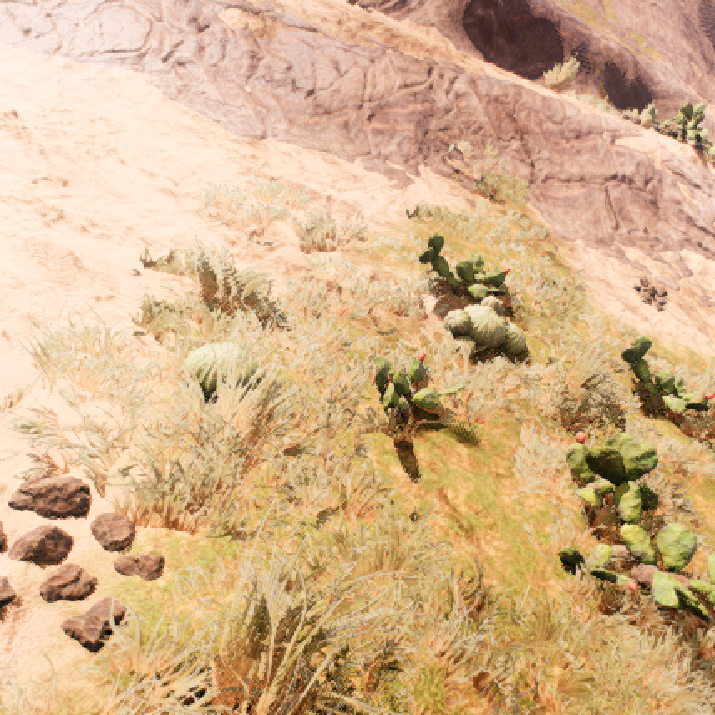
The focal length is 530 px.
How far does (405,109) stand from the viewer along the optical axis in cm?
628

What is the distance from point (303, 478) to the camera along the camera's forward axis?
1.97 m

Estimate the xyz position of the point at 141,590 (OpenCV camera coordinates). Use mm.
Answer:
(-617, 681, 1599)

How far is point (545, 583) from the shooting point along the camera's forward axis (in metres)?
2.03

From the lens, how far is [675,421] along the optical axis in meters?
3.65

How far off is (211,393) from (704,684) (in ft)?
7.21

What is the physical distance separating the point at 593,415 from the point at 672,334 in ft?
7.97

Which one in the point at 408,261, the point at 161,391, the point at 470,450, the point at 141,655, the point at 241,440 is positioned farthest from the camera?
the point at 408,261

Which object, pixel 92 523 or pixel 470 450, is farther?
pixel 470 450

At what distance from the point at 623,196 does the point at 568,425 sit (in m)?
4.44

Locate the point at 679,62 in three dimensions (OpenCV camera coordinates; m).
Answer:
(6.49, -5.91, 10.39)

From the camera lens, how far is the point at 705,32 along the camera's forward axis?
11.5m

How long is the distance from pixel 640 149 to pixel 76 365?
7.00 m

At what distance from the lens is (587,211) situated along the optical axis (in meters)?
6.14

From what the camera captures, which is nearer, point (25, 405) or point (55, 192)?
point (25, 405)

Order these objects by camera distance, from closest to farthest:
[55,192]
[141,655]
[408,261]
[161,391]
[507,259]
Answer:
[141,655] < [161,391] < [55,192] < [408,261] < [507,259]

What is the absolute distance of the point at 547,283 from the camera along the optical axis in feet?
15.3

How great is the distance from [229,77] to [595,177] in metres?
4.32

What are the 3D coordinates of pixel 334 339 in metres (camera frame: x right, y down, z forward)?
(-0.11, -0.09, 3.06)

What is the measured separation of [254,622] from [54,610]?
63cm

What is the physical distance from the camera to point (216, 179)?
486 cm

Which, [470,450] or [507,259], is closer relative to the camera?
[470,450]

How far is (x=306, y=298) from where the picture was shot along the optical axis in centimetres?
346
